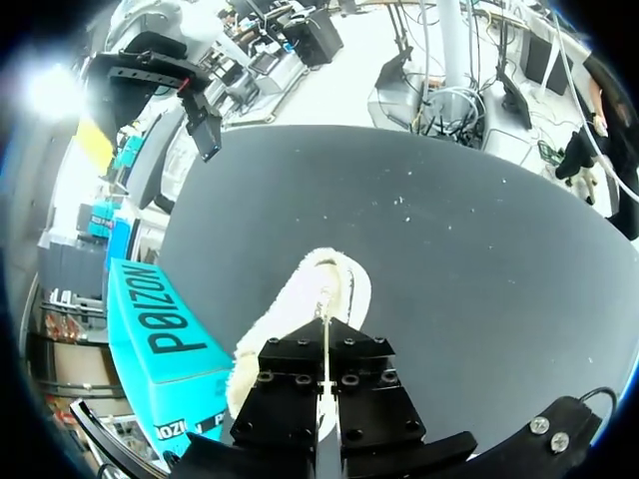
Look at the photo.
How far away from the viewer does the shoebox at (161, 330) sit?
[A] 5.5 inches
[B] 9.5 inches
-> B
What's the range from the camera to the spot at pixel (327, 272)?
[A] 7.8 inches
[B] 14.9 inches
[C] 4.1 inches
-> A
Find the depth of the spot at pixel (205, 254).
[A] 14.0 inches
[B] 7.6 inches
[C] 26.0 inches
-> A
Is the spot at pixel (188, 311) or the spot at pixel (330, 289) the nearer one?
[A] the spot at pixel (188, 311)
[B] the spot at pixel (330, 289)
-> B
